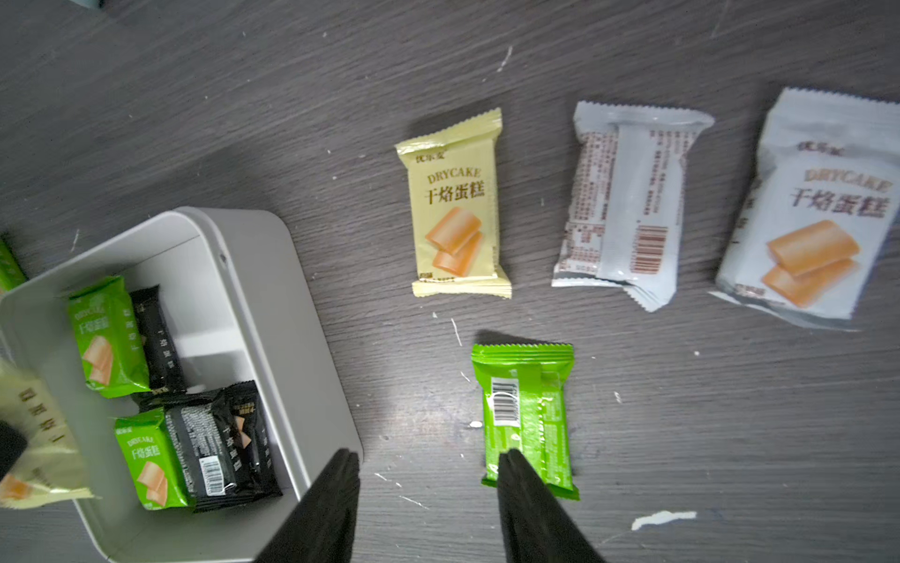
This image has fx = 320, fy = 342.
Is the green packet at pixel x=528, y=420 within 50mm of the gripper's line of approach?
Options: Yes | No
No
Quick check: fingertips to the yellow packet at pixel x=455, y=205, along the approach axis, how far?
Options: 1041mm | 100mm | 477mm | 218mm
100mm
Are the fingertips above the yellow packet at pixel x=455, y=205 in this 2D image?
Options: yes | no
no
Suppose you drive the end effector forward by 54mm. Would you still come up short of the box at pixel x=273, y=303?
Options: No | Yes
Yes
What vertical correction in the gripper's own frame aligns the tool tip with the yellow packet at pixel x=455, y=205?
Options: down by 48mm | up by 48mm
up by 48mm
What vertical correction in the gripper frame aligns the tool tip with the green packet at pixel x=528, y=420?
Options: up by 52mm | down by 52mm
down by 52mm
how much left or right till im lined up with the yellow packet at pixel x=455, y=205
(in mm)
Right by 8mm
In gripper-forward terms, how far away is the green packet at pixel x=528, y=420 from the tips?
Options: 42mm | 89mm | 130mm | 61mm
61mm
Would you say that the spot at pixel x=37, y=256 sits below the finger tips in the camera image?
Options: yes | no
no
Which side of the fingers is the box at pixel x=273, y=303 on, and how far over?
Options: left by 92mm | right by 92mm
left by 92mm
